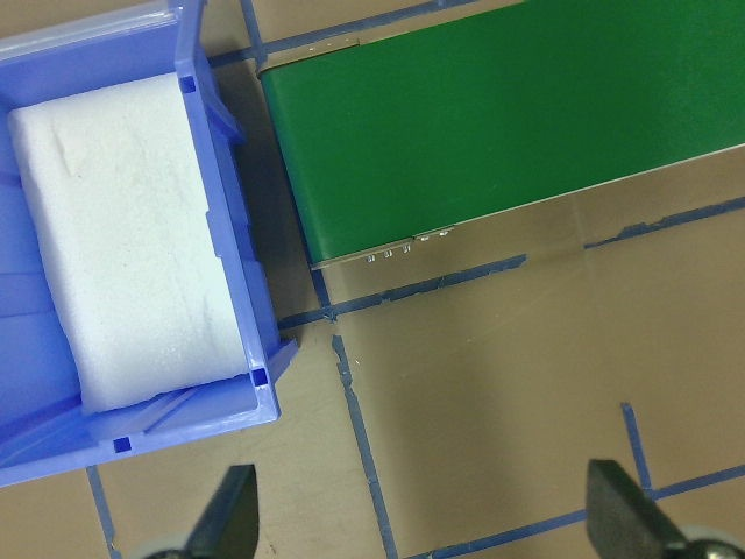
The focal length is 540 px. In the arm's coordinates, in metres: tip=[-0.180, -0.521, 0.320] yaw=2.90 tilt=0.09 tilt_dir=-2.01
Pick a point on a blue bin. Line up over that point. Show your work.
Blue bin: at (151, 40)
Spot straight below the gripper: (383, 338)
Error right in the picture ≈ -0.176 m
Error up in the picture ≈ 0.238 m
Picture right, in the arm's axes = (cos(yaw), sin(yaw)) = (cos(2.90), sin(2.90)) = (-0.971, 0.239)
Picture up, in the arm's axes = (-sin(yaw), cos(yaw)) = (-0.239, -0.971)
Move = error right * picture right + error up * picture up = -0.176 * (-0.971, 0.239) + 0.238 * (-0.239, -0.971) = (0.114, -0.273) m
New position = tip + move = (-0.180, -0.521) + (0.114, -0.273) = (-0.066, -0.794) m
Distance to move = sqrt(0.114^2 + (-0.273)^2) = 0.296 m
Already lined up (within 0.02 m)? 0.296 >= 0.02, so no
